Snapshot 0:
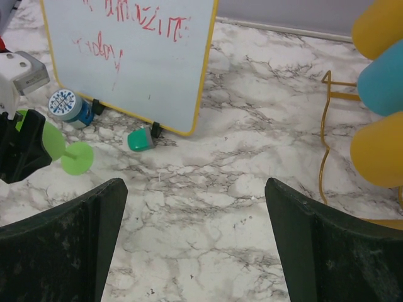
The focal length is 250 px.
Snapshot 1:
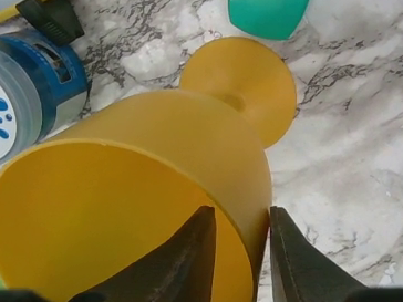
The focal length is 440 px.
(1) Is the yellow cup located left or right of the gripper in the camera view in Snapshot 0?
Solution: Right
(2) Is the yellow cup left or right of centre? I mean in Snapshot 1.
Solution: Left
